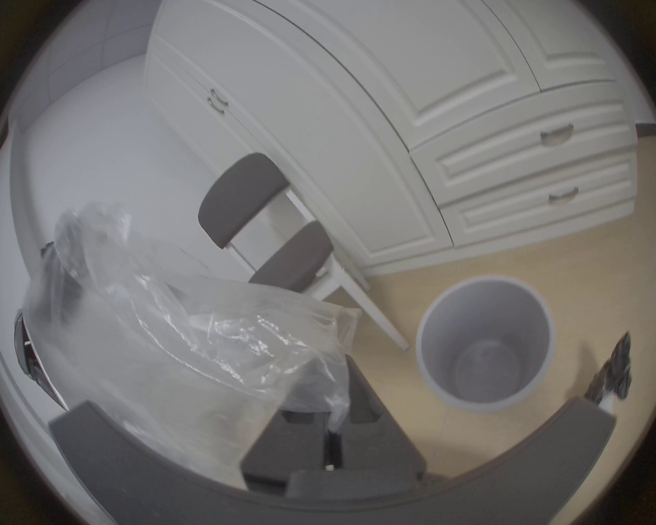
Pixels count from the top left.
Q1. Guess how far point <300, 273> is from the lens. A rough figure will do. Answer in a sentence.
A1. Point <300, 273> lies at roughly 0.34m from the camera.

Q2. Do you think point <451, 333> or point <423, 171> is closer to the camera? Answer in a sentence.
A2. Looking at point <451, 333> and point <423, 171>, what sits nearer the lens is point <451, 333>.

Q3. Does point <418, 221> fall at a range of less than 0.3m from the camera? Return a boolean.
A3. false

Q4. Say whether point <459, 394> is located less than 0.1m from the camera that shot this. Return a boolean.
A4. false

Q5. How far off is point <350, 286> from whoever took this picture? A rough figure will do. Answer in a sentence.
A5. The camera sees point <350, 286> at a depth of 0.39m.

